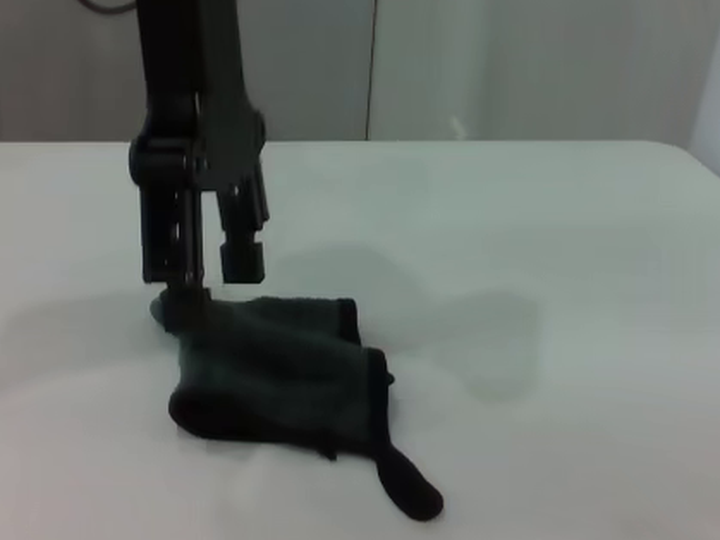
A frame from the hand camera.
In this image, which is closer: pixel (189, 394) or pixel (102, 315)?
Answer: pixel (189, 394)
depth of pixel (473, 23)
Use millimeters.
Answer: 1512
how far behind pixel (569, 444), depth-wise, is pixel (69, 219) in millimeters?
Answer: 146
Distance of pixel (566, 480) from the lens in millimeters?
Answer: 441
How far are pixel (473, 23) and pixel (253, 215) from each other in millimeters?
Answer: 1110
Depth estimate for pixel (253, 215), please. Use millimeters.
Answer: 477
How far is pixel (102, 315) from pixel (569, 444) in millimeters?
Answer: 234
